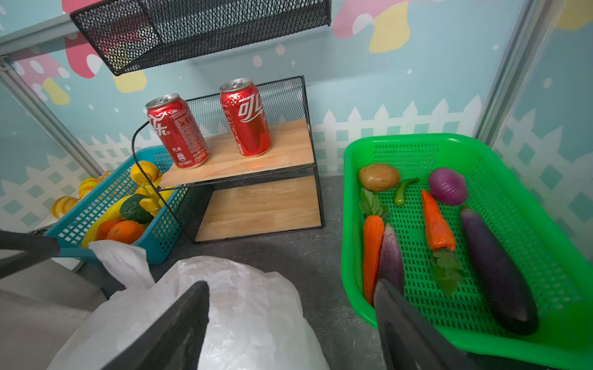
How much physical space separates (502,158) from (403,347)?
535mm

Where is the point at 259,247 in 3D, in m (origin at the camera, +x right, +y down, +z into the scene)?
(-0.068, 0.139, 0.438)

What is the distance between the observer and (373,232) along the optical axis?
1.225 ft

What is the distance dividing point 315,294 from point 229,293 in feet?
0.568

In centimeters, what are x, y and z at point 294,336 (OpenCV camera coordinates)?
(0.3, 15.0, 20.8)

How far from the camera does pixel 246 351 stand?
18.9cm

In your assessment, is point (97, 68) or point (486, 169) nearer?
point (486, 169)

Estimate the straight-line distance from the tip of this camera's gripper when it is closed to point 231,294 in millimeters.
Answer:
166

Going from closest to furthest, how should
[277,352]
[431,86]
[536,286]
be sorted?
[277,352] < [536,286] < [431,86]

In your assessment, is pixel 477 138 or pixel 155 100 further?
pixel 477 138

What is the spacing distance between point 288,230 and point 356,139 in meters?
0.278

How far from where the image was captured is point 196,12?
0.401 meters

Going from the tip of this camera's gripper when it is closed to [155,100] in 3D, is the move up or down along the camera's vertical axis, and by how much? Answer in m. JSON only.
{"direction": "up", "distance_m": 0.172}

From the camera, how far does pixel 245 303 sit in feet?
0.724

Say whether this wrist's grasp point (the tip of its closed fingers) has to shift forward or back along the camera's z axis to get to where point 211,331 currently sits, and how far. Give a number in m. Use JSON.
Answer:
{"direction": "forward", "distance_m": 0.105}

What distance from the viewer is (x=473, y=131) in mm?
469

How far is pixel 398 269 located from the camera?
1.028ft

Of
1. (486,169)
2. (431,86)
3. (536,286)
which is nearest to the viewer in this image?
(536,286)

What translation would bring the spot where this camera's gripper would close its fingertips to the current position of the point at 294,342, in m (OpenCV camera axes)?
(0.004, 0.102, 0.110)

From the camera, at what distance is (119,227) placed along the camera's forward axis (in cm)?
42.2

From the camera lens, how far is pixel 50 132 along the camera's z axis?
0.667m

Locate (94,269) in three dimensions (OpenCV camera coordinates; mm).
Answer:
(-452, 198, 475)

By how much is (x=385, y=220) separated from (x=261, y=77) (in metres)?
0.403

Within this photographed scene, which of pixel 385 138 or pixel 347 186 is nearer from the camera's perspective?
pixel 347 186

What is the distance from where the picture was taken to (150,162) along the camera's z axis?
1.991 feet

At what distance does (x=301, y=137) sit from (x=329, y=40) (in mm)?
196

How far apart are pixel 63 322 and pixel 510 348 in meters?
0.552
